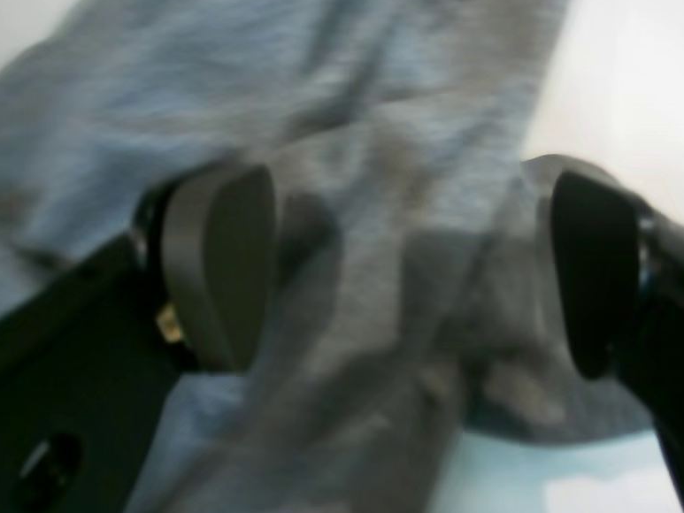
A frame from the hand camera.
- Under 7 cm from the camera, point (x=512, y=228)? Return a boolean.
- false
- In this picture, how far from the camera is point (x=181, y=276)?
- About 7.8 cm from the camera.
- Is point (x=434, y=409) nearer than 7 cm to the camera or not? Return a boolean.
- false
